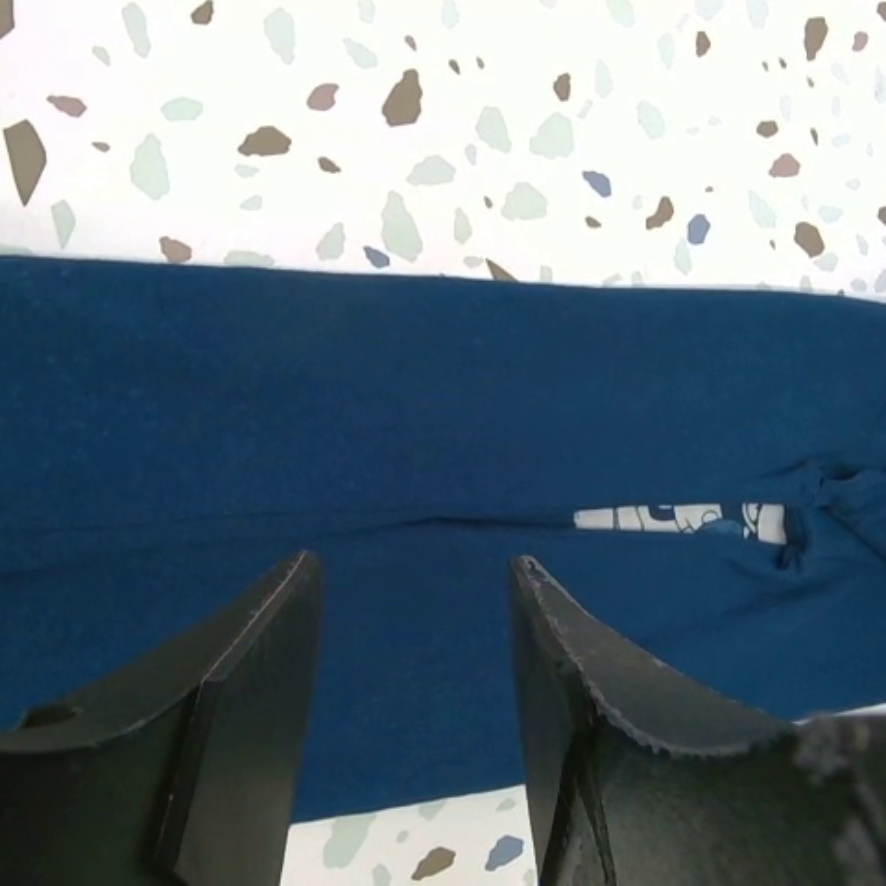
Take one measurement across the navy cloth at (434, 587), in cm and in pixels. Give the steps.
Actual span ≈ 20.6 cm
Edges: (428, 798), (445, 280)
Span in pixels = √((445 − 428)² + (798 − 280)²) = 518 px
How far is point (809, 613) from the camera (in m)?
0.355
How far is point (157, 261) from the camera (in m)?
0.248
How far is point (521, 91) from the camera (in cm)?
29.9
